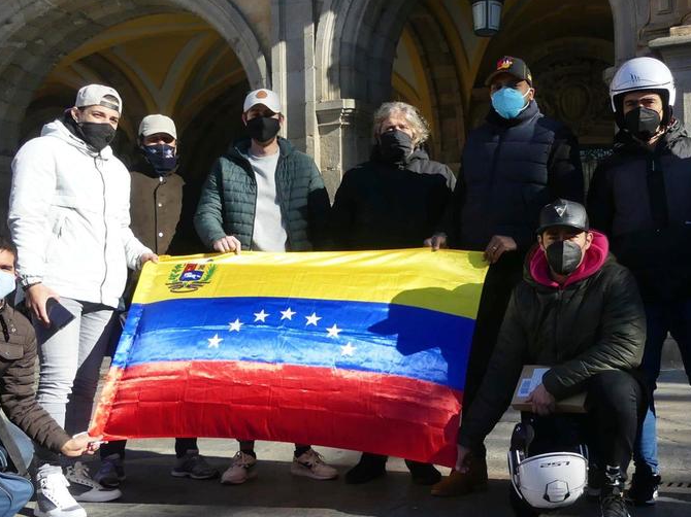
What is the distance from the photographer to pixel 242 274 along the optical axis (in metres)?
4.93

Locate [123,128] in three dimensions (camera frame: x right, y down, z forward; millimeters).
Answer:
(-4364, -2562, 19481)

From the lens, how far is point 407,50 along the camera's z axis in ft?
52.0

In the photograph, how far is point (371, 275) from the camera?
4695 mm

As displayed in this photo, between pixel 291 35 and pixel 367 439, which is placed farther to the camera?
pixel 291 35

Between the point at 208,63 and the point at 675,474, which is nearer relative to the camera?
the point at 675,474

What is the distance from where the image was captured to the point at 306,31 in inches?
430

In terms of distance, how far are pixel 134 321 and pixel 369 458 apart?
137 centimetres

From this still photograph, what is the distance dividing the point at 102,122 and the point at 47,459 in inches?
62.4

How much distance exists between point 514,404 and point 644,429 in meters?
0.64

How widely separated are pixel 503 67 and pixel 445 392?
1.55 metres

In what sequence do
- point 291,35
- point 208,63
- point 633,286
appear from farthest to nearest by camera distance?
point 208,63
point 291,35
point 633,286

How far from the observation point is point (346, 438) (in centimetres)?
440

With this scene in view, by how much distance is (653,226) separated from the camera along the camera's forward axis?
13.6ft

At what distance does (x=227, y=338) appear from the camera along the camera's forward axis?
4763mm

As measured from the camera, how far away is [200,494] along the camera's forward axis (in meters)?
4.71

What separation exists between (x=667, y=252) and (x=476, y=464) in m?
1.29

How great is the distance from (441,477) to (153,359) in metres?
1.55

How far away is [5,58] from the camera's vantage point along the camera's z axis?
1347 cm

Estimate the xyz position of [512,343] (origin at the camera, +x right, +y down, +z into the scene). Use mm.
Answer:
(706, 361, 4068)

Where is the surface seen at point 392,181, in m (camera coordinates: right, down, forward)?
(0.25, -0.40, 5.06)

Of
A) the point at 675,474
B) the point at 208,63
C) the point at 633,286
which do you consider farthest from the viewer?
the point at 208,63

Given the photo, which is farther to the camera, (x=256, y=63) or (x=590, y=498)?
(x=256, y=63)
